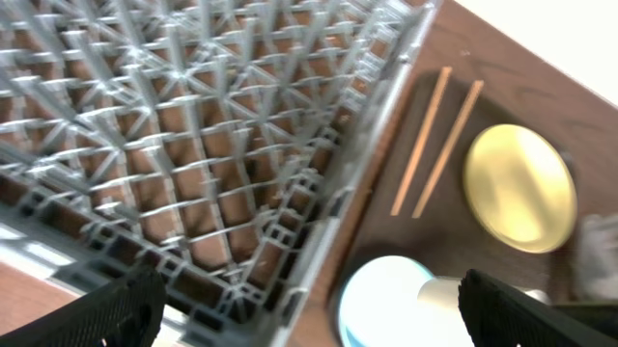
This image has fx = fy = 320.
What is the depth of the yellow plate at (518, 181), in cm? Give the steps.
Actual span ≈ 19.0 cm
Opposite edges: (474, 143), (568, 237)
Span in pixels = √((568 − 474)² + (237 − 143)²) = 133 px
Depth = focal length × actual span ÷ span in pixels = 320 × 19.0 ÷ 133 = 45.7 cm
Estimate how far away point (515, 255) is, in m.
0.428
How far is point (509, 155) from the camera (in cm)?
46.7
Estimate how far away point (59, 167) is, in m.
0.294
